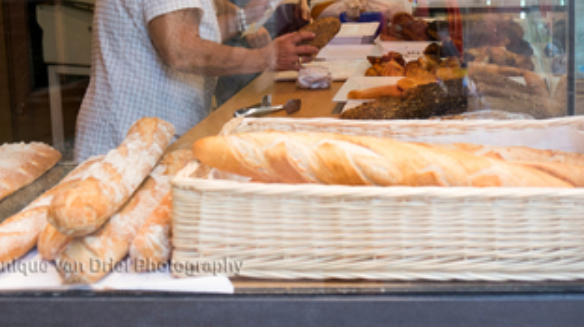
camera range to the point at (x=85, y=202) ... 1.27 m
the wicker basket at (x=427, y=217) camera range ... 1.25 m
the wicker basket at (x=427, y=217) to the point at (x=85, y=202) straight line ... 0.39 m
camera range to the crusty bread loaf at (x=358, y=161) ... 1.28 m
the point at (x=227, y=12) z distance from camera ... 1.82 m
camera depth of the point at (x=493, y=206) ... 1.24 m
the crusty bread loaf at (x=358, y=161) distance from the point at (x=493, y=206) ... 0.16 m
the point at (x=496, y=103) depth ... 1.64 m
